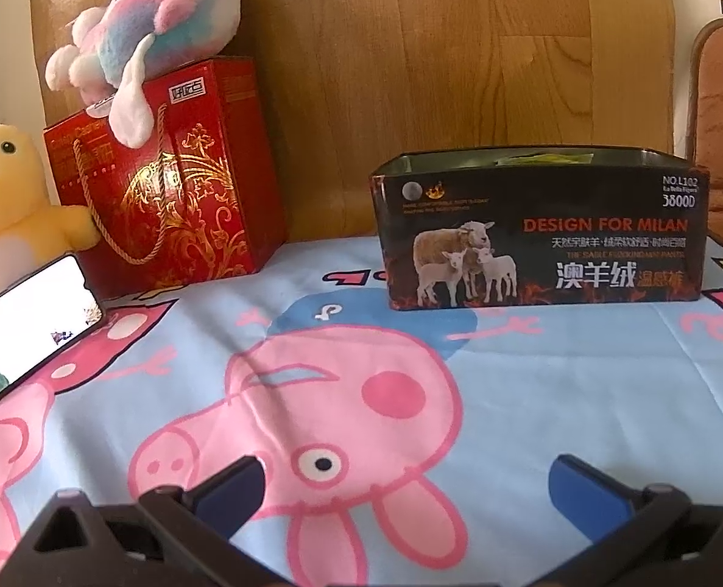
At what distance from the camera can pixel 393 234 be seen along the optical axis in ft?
0.835

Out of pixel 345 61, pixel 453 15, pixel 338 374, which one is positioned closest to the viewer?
pixel 338 374

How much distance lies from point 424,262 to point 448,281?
18mm

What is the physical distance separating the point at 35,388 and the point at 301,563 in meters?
0.265

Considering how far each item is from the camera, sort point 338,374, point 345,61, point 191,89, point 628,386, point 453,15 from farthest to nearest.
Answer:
point 345,61 > point 453,15 > point 191,89 > point 338,374 > point 628,386

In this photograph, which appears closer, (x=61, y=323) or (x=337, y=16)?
(x=61, y=323)

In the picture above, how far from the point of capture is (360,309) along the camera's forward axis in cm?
28.2

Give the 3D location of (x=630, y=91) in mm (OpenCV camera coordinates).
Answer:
(251, -208, 353)

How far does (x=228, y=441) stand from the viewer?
189mm

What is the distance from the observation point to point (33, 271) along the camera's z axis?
314mm

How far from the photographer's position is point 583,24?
12.98 inches

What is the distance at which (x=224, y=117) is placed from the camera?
1.120 feet

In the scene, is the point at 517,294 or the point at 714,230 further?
the point at 714,230

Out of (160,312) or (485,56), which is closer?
(160,312)

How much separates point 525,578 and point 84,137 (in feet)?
1.503

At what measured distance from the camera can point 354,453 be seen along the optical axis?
170 mm

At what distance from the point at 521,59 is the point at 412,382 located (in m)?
0.332

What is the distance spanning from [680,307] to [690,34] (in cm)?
32.1

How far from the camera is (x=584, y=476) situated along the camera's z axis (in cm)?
10.4

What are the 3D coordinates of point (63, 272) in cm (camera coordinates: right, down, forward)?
(-26.5, -2.8, 33.8)

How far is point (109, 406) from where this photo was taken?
0.232 meters

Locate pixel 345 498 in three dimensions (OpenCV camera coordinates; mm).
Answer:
(-7, 73, 150)

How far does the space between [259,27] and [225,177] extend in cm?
18.1
